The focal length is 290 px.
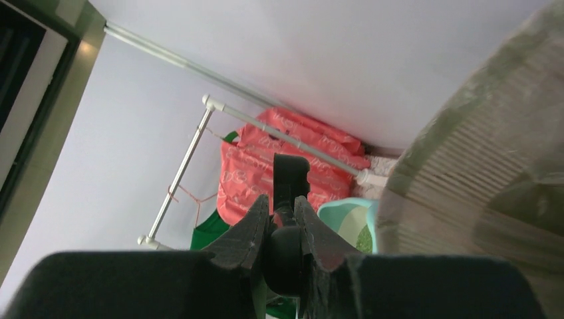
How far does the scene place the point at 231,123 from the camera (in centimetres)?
98.3

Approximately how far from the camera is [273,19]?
1.356ft

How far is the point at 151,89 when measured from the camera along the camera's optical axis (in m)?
0.945

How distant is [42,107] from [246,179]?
233.8 centimetres

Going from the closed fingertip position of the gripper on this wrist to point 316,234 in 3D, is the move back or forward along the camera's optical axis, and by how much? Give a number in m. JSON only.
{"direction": "back", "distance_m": 0.056}

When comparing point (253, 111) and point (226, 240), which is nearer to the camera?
point (226, 240)

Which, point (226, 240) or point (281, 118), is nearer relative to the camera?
point (226, 240)

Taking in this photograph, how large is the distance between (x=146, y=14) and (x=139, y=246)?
686mm

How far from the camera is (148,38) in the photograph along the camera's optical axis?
33.82 inches

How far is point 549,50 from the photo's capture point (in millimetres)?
201

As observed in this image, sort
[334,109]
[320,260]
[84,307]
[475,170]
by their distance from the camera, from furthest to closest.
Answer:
[334,109]
[475,170]
[320,260]
[84,307]

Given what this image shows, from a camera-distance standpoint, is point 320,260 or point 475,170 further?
point 475,170

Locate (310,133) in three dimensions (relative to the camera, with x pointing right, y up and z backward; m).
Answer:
(0.081, 0.093, -0.922)

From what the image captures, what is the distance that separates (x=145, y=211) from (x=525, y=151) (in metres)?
1.011

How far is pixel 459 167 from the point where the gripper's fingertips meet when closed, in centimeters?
19.8

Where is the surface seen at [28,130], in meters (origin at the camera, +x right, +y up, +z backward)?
(-1.990, 0.251, -2.205)

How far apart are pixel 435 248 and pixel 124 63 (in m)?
1.015

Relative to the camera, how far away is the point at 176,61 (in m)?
0.909

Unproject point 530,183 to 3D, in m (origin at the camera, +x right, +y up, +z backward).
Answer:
(0.224, -0.018, -0.259)

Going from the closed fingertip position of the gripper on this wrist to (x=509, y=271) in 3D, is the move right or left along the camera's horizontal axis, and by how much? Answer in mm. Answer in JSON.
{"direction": "right", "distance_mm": 28}

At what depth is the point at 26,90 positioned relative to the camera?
82.56 inches

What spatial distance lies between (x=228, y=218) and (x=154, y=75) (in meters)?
0.551

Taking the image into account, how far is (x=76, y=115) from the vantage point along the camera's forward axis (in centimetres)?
91.2

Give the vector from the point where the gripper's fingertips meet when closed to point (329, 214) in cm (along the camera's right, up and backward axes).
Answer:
(11.6, -11.6, -59.2)

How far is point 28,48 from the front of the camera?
6.672 feet

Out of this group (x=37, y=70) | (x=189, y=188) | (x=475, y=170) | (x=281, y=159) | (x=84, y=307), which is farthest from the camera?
(x=37, y=70)

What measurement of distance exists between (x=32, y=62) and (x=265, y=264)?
9.280ft
